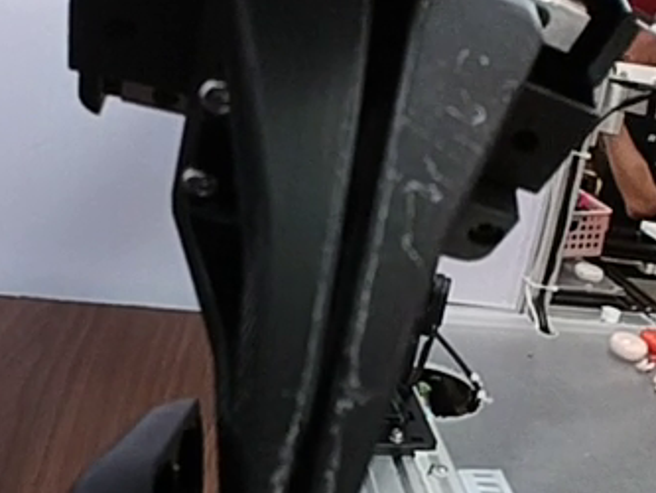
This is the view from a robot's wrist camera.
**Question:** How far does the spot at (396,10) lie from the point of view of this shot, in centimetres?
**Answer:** 9.1

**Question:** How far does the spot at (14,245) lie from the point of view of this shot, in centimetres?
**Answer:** 71.4

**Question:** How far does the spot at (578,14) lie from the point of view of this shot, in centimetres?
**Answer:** 11.2

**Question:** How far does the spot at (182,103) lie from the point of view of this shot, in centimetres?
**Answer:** 12.7

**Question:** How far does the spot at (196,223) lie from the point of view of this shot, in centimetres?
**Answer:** 11.2

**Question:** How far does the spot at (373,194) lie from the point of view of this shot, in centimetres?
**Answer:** 7.7

